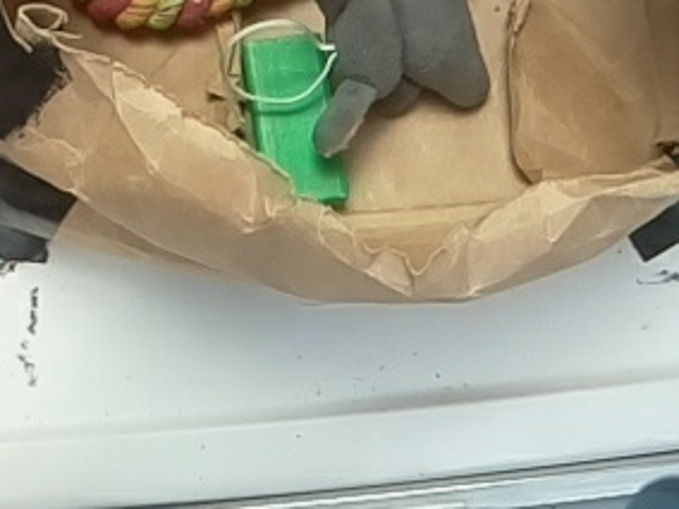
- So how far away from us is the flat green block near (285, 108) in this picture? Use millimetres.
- 269 mm
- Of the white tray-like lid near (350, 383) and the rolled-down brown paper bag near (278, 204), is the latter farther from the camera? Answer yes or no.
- no
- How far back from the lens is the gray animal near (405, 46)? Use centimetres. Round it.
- 27 cm
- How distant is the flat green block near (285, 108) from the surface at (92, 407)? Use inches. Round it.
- 5 in
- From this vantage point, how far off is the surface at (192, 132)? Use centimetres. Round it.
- 17 cm
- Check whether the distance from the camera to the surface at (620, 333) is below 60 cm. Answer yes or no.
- yes
